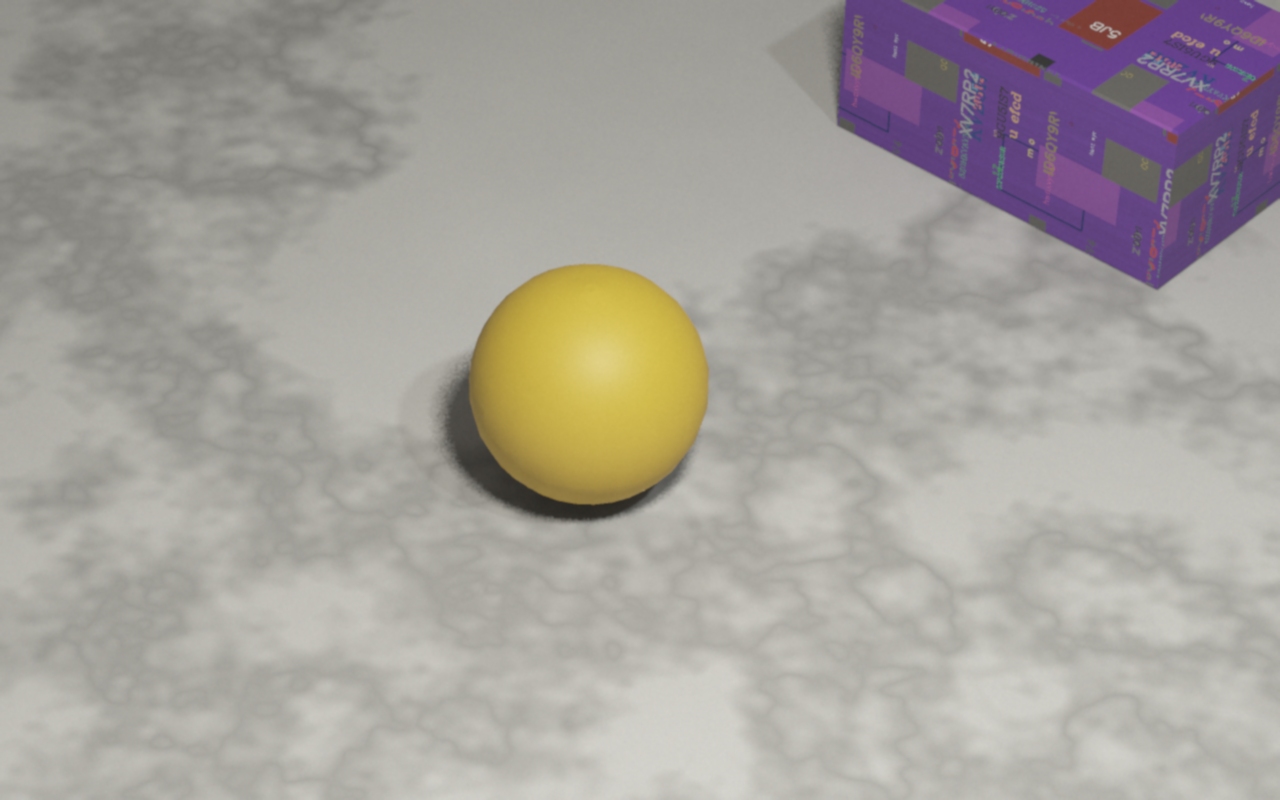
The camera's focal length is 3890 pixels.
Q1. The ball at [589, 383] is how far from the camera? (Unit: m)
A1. 1.045 m

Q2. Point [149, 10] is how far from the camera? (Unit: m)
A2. 1.279 m

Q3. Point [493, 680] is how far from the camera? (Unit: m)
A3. 1.033 m

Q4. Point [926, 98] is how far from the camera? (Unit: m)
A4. 1.201 m

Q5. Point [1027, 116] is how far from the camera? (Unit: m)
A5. 1.175 m

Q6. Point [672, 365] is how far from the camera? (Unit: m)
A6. 1.054 m

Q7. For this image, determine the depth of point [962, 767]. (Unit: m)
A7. 1.011 m

